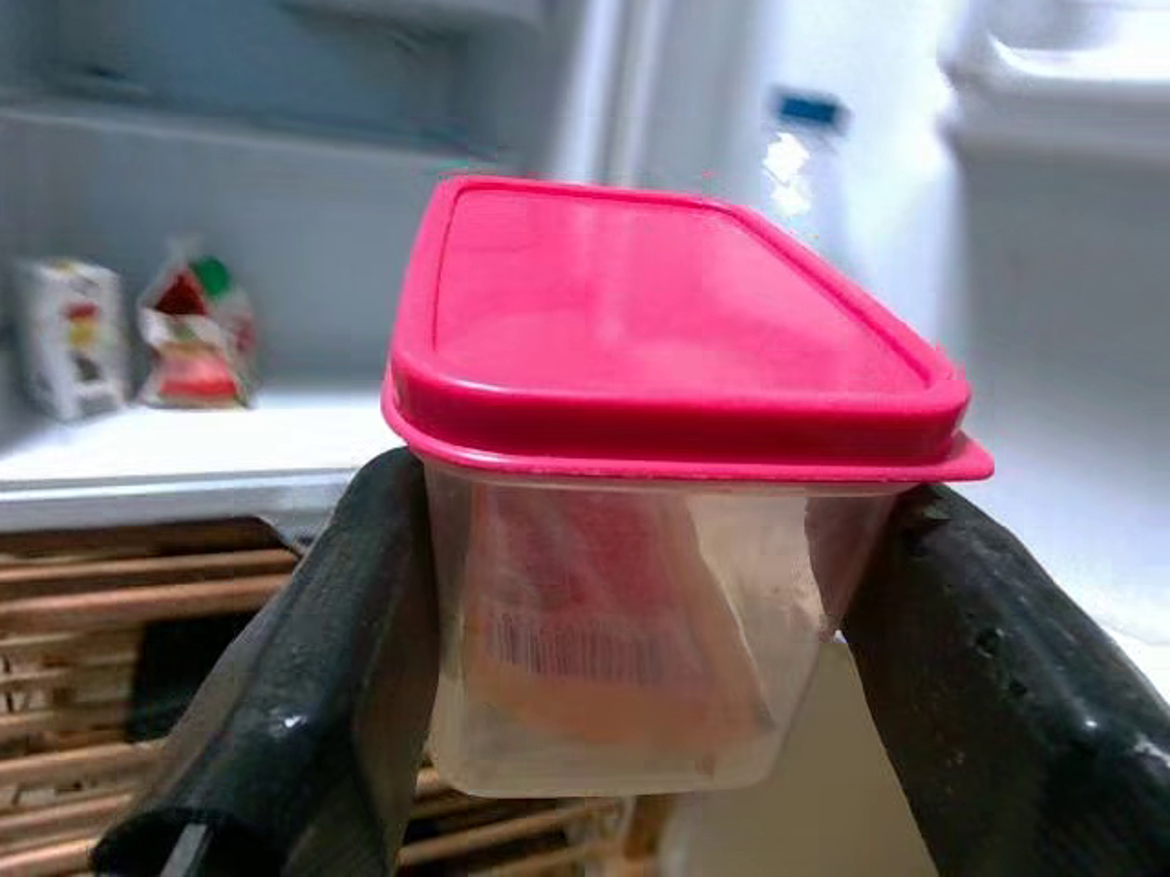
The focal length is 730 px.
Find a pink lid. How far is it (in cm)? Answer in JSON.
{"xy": [551, 315], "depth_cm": 8.7}
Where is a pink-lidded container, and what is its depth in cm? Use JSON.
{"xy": [668, 424], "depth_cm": 6.8}
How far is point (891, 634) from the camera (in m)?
0.084
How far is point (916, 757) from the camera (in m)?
0.076
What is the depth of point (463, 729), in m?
0.101
